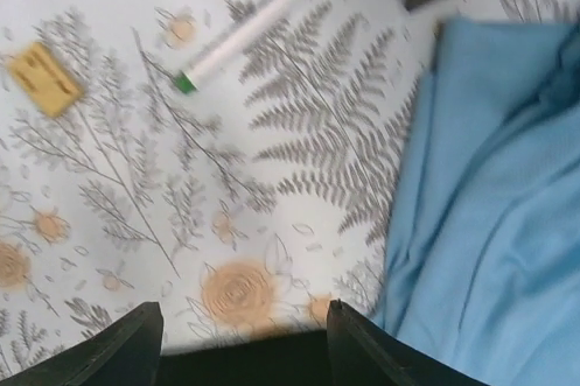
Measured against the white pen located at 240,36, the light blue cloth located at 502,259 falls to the right in the image.
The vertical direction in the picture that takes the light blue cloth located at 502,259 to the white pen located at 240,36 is up.
